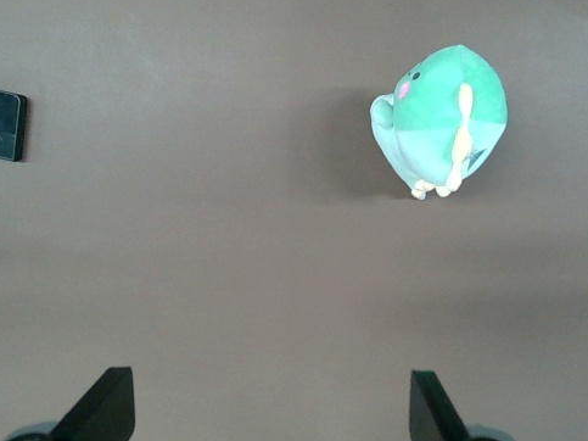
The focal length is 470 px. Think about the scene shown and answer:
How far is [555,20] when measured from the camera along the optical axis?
55.1 cm

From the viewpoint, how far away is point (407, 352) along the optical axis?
2.082 ft

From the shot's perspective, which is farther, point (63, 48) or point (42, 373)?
point (42, 373)

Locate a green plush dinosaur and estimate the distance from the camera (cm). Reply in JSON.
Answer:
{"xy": [444, 121], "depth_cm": 41.2}

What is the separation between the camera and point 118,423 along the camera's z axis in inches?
5.63

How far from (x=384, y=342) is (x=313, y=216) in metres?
0.197

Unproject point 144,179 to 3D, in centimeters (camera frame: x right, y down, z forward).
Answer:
(-19.4, -5.3, 61.5)

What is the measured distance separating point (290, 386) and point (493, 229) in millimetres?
345

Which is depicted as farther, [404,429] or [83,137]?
[404,429]

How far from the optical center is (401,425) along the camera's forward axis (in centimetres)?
65.5

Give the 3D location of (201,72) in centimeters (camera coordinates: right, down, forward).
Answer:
(-11.5, -18.5, 58.7)

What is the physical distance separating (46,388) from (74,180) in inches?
11.84

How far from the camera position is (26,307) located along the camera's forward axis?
25.87 inches

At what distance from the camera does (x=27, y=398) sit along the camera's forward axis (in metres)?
0.682

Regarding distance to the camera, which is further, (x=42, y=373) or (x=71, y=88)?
(x=42, y=373)

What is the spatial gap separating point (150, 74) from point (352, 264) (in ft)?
1.160

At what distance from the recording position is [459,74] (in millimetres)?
408

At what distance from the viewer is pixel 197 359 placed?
0.655m
